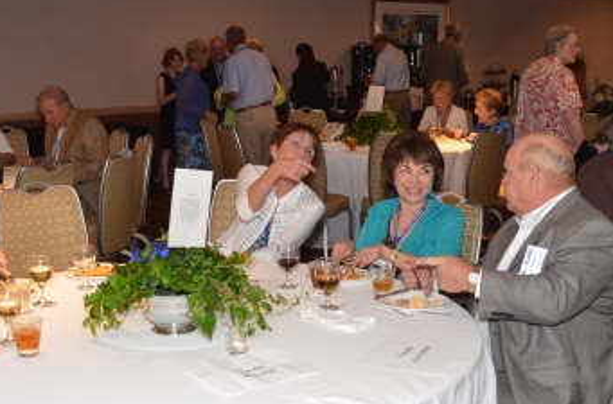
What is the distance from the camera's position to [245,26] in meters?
13.0

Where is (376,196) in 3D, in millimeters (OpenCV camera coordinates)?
(512, -37, 6579)

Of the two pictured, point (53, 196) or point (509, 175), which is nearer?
point (509, 175)

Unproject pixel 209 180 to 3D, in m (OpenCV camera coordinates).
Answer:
(-0.28, -0.06, 2.55)

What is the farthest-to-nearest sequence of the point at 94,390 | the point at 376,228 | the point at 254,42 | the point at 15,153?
1. the point at 254,42
2. the point at 15,153
3. the point at 376,228
4. the point at 94,390

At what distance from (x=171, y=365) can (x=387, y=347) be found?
1.92 ft

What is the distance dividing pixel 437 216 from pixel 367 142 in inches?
155

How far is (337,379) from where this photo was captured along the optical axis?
2174 millimetres

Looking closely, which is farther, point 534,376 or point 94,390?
point 534,376

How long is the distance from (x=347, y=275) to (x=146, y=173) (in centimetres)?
329

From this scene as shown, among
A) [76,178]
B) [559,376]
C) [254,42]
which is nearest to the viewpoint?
[559,376]

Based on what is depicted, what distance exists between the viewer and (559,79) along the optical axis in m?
6.40

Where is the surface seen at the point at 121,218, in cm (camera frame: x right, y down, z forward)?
(-113, 10, 538)

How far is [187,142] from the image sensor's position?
8.72m

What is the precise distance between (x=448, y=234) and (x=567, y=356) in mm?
848

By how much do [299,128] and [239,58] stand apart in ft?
16.1

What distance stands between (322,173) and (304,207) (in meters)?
2.43

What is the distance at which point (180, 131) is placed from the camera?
8.78m

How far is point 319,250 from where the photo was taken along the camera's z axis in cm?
684

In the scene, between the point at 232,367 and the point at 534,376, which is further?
the point at 534,376

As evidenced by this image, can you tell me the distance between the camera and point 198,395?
207 centimetres

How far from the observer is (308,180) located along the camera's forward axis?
6.31m

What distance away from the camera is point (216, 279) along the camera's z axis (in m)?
2.38
